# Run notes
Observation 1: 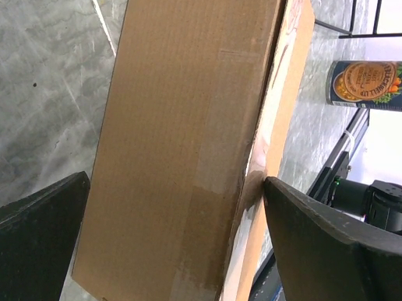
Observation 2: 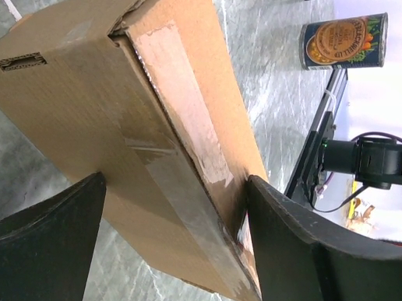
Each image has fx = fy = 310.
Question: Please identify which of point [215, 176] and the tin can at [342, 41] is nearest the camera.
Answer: I'd say point [215, 176].

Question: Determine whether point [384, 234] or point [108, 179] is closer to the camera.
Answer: Point [108, 179] is the nearer one.

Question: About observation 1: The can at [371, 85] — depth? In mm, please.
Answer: It's about 450 mm away.

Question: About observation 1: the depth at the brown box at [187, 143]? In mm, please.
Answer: 140 mm from the camera.

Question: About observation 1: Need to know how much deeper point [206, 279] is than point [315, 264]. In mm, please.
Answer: It's 38 mm farther away.

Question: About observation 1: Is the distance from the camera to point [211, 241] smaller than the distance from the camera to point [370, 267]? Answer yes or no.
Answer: no

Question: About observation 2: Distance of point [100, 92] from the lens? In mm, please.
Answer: Around 97 mm.

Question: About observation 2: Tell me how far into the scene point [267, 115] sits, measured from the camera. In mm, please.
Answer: Depth: 394 mm.

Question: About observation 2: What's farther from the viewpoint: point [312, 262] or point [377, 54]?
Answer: That's point [377, 54].

